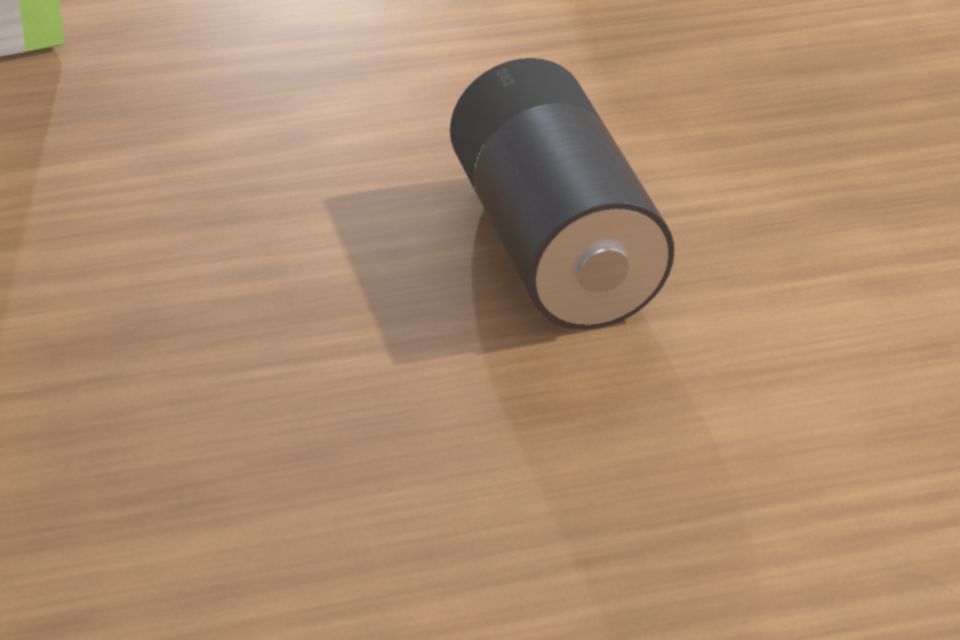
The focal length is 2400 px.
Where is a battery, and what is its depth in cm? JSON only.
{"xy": [560, 194], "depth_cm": 50.6}
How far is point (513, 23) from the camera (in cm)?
62.4
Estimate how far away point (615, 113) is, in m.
0.59
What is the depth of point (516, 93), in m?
0.54
